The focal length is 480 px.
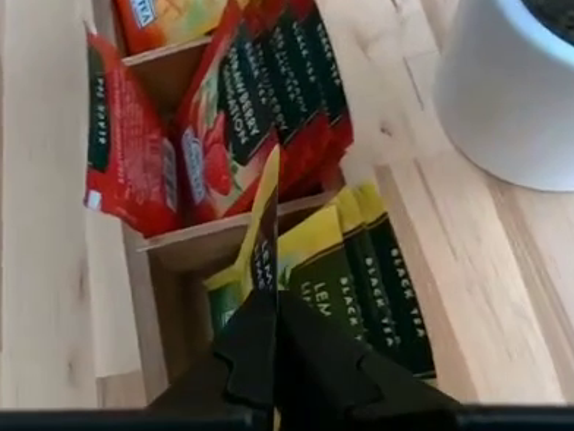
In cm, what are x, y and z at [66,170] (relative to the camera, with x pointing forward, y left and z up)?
(22.2, 10.8, 2.2)

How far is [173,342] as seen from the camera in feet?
0.505

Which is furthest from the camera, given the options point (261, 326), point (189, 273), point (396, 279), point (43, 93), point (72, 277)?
point (43, 93)

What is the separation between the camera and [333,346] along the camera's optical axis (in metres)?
0.076

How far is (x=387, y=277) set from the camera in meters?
0.126

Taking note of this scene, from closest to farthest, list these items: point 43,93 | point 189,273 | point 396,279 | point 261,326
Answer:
point 261,326, point 396,279, point 189,273, point 43,93

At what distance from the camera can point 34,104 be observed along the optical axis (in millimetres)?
237

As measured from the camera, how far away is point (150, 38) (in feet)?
0.629

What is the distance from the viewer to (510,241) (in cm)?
19.8

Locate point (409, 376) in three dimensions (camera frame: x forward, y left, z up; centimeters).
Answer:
(6.8, -1.7, -2.2)

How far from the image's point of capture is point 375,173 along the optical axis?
21.2 centimetres

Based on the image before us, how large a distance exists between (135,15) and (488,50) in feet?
0.447

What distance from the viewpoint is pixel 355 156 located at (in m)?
0.215

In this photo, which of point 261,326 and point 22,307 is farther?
point 22,307

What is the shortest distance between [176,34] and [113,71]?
1.74 inches

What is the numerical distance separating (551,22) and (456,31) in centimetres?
4.4

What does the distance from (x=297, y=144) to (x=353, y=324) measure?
0.055 meters

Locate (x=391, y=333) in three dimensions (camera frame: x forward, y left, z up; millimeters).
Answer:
(122, -26, -30)

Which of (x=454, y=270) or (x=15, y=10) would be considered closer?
(x=454, y=270)

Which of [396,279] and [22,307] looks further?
[22,307]

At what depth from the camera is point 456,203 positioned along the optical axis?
0.673 feet

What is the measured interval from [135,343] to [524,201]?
17.1cm
